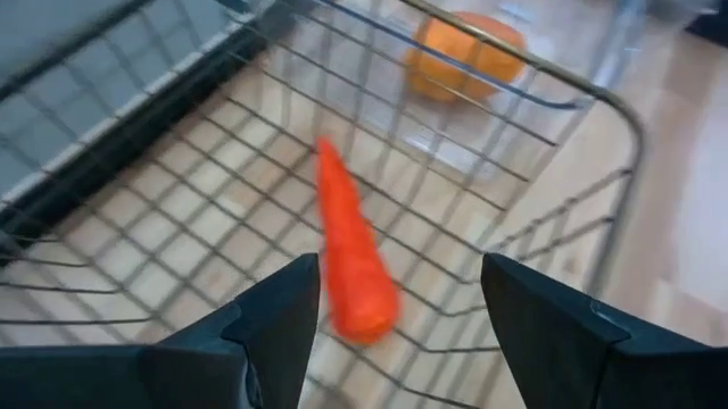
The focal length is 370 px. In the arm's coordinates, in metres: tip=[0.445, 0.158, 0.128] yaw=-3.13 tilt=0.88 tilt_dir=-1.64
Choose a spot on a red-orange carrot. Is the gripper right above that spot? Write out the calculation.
Red-orange carrot: pixel (354, 261)
Spot straight below the gripper: (371, 336)
Gap right in the picture ≈ -0.010 m
Gap up in the picture ≈ 0.040 m
Picture right, in the arm's axes = (cos(yaw), sin(yaw)) = (cos(-3.13), sin(-3.13)) = (-1.000, -0.012)
Picture up, in the arm's axes = (-sin(yaw), cos(yaw)) = (0.012, -1.000)
Move = gap right × picture right + gap up × picture up = -0.010 × (-1.000, -0.012) + 0.040 × (0.012, -1.000) = (0.010, -0.040) m
Goal = tip + move = (0.445, 0.158) + (0.010, -0.040) = (0.455, 0.118) m
Distance to move = √(0.010² + (-0.040)²) = 0.041 m
Lined up (within 0.02 m)? 0.041 ≥ 0.02, so no
